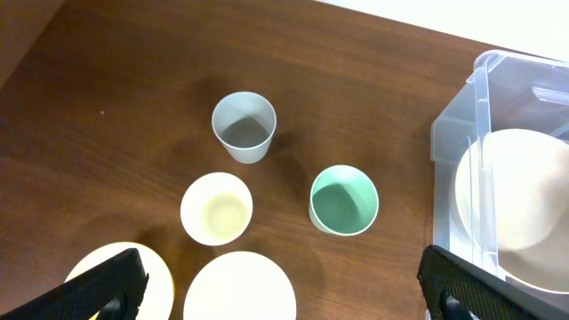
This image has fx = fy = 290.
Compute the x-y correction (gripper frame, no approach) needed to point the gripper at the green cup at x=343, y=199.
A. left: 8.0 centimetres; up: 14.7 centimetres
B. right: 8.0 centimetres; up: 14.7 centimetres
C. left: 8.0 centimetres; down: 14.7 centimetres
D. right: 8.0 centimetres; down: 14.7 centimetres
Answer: D.
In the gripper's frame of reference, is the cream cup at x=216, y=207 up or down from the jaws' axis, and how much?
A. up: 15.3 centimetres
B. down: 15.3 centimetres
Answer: B.
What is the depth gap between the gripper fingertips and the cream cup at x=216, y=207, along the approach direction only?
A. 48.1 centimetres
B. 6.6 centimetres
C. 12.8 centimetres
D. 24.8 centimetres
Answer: D.
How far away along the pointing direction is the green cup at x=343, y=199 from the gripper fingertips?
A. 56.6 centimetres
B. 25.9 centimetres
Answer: B.
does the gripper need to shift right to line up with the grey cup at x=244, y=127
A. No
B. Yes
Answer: A.
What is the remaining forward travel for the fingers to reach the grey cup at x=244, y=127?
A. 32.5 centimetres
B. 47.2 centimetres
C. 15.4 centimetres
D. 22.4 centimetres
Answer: A.
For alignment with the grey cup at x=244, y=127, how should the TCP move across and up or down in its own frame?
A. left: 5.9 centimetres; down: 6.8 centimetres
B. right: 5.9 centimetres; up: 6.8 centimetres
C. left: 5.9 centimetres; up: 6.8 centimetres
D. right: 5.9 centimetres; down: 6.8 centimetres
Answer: A.
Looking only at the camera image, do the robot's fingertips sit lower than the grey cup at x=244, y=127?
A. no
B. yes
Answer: B.
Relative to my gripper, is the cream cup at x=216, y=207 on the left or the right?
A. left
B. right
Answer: A.
